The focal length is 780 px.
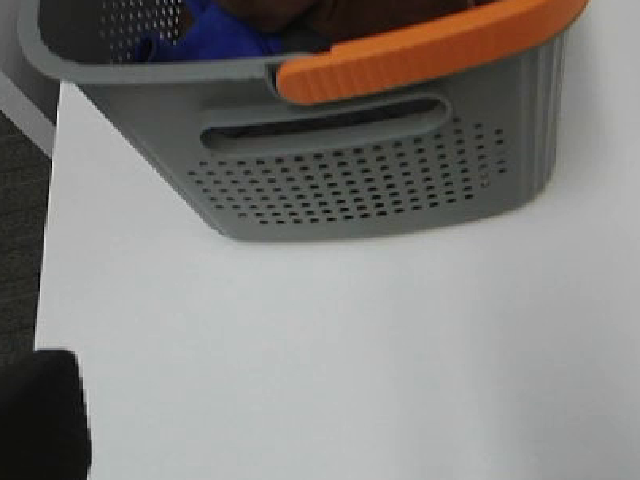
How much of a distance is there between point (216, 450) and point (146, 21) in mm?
261

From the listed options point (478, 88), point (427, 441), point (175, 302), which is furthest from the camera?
point (175, 302)

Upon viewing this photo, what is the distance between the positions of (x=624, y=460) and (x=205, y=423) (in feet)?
0.759

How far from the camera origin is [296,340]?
0.476m

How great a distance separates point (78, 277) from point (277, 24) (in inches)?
8.26

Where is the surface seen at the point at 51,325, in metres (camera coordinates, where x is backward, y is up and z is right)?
(-0.522, -0.053, -0.169)

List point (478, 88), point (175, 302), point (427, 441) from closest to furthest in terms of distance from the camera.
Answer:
point (478, 88) → point (427, 441) → point (175, 302)

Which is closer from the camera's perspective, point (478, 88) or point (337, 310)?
point (478, 88)

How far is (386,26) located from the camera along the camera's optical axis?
18.56 inches

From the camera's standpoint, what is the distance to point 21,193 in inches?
59.44

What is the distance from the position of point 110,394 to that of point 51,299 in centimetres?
8.3

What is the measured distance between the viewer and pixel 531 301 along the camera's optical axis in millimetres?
449

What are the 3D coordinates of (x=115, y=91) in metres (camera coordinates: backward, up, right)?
(-0.353, 0.066, -0.090)

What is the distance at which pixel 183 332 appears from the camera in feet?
1.628

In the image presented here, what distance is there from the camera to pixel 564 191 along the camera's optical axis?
473 mm

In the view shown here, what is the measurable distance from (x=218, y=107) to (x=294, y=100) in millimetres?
43

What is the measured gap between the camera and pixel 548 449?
41.3 cm

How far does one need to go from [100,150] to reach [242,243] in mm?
141

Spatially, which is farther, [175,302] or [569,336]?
[175,302]

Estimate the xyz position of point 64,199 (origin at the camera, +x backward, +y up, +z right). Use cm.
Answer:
(-56.5, 2.9, -17.7)

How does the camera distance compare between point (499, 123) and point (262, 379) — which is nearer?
point (499, 123)

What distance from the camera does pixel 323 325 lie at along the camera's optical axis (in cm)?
47.5

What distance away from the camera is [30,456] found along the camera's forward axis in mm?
109
